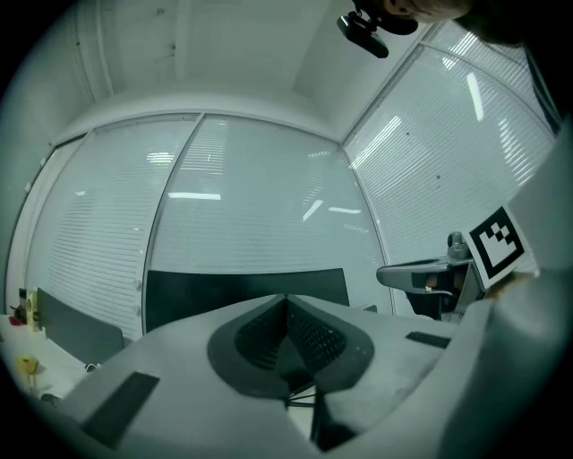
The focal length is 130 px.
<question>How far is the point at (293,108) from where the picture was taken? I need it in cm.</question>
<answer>About 119.6 centimeters.</answer>
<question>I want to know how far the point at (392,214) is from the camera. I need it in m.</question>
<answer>About 0.754 meters.</answer>
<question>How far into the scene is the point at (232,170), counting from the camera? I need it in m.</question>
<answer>About 0.645 meters.</answer>
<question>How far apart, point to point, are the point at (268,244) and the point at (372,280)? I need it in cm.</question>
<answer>About 62.4 centimeters.</answer>
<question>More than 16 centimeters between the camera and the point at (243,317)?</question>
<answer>No.</answer>
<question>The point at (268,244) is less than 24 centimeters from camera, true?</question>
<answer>No.</answer>
